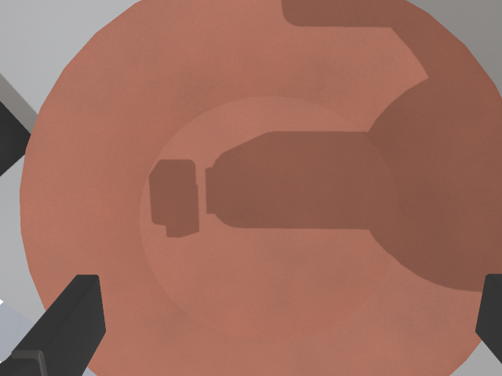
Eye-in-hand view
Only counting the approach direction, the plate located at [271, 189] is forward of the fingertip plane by 5 centimeters.
